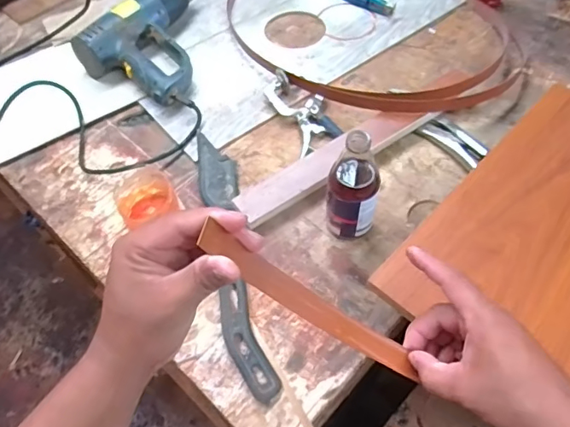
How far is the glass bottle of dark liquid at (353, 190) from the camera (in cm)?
59.2
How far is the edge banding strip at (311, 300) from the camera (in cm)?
35.2
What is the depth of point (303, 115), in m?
0.748
